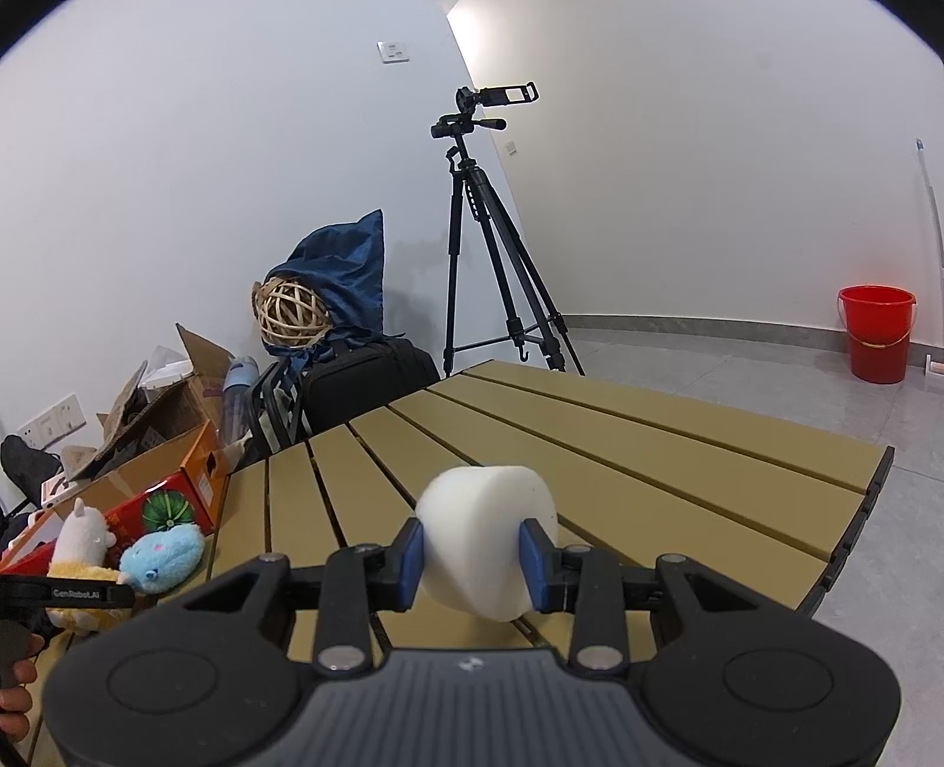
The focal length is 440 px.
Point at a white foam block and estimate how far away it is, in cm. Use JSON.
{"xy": [473, 510], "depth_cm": 12.4}
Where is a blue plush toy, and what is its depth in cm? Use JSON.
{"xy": [159, 560], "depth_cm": 26.7}
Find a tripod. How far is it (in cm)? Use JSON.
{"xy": [470, 179], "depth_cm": 87.1}
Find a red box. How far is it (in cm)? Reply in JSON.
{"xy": [169, 485], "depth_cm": 33.1}
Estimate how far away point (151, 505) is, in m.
0.32
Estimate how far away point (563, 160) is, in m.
2.20
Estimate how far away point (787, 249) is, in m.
1.39
